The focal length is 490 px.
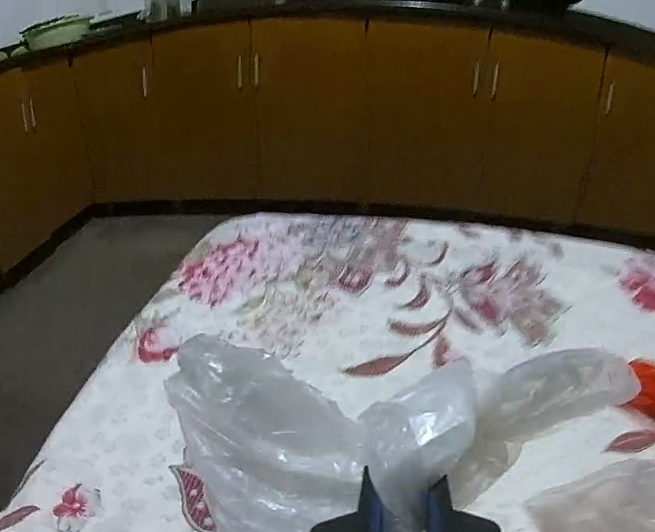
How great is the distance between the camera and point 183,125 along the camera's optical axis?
1.608 metres

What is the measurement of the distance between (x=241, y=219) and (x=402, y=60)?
115.2 cm

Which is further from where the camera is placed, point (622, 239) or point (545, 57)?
point (622, 239)

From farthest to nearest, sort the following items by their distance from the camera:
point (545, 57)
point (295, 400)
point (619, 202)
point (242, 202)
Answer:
point (242, 202)
point (619, 202)
point (545, 57)
point (295, 400)

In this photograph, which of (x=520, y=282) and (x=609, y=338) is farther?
(x=520, y=282)

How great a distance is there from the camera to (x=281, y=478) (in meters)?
0.132

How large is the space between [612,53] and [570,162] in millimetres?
407

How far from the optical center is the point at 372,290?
335 mm

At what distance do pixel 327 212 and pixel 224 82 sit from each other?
0.581m

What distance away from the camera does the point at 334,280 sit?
0.348 m

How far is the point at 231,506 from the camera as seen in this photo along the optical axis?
0.136 meters

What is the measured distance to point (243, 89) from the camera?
1519 millimetres

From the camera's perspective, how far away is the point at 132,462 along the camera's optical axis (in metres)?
0.209

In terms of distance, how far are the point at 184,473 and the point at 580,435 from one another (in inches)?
7.71

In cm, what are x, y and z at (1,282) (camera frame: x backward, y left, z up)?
(-140.1, 113.0, 0.8)

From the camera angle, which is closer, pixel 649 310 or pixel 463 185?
pixel 649 310

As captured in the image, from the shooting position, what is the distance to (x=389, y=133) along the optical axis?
150.9cm

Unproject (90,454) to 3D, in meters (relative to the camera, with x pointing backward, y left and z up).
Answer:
(-0.213, 0.125, -0.088)

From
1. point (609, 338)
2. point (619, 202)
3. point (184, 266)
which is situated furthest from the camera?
point (619, 202)

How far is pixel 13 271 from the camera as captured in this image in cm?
144.9

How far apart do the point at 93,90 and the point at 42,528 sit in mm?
1792

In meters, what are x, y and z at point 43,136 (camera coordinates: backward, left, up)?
(-1.473, 1.015, 0.505)

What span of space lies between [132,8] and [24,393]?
1.773 meters
